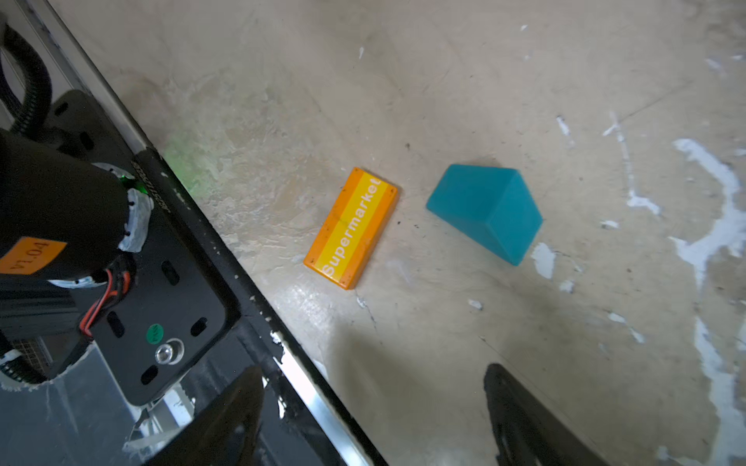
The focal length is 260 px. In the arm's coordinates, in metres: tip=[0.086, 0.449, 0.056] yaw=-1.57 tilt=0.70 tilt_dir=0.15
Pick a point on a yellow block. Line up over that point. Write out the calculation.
Yellow block: at (348, 237)
Spot straight below the gripper: (380, 353)
Gap right in the picture ≈ -0.015 m
Gap up in the picture ≈ 0.057 m
Picture right, in the arm's axes = (cos(yaw), sin(yaw)) = (cos(-1.57), sin(-1.57)) = (0.001, -1.000)
Picture up, in the arm's axes = (-sin(yaw), cos(yaw)) = (1.000, 0.001)
Move = gap right × picture right + gap up × picture up = -0.015 × (0.001, -1.000) + 0.057 × (1.000, 0.001) = (0.057, 0.015) m
New position = tip + move = (0.086, 0.449) + (0.057, 0.015) = (0.143, 0.464) m
Length of the move = √(0.057² + 0.015²) = 0.059 m
Lined up before the move (within 0.02 m)? 0.059 ≥ 0.02, so no
